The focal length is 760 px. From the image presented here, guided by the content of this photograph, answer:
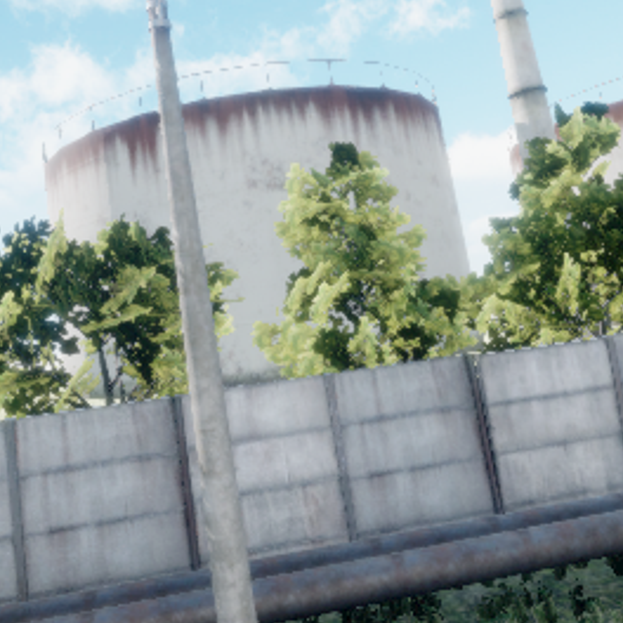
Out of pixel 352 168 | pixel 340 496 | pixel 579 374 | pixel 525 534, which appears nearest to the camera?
pixel 525 534

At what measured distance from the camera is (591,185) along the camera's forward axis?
84.0 feet

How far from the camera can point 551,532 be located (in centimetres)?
1254

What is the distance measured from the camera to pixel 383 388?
15.0 m

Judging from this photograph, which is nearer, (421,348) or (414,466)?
(414,466)

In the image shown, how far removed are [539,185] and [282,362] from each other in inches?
489

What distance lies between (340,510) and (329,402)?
1905 mm

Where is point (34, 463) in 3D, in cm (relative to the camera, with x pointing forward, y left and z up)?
(1258, 474, -256)

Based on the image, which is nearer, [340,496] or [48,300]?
[340,496]

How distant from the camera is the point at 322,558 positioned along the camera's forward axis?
1225cm

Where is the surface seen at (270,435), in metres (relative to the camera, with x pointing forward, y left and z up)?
(14.17, 0.87, -2.17)

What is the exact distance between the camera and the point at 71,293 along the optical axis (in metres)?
14.8

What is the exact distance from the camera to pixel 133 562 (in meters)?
13.1

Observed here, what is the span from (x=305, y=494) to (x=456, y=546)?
3143 mm

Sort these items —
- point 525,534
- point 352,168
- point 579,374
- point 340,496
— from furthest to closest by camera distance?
point 352,168 > point 579,374 > point 340,496 > point 525,534

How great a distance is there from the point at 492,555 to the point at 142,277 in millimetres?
7900

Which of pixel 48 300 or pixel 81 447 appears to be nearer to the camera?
pixel 81 447

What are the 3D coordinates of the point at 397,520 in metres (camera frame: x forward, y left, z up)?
(14.90, -1.38, -3.68)

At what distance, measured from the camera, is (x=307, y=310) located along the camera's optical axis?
58.3 feet

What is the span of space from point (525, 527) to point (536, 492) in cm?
259

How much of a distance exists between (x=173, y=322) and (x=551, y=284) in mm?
9472

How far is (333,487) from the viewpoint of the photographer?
1453cm

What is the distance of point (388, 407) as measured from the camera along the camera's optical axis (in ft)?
49.2
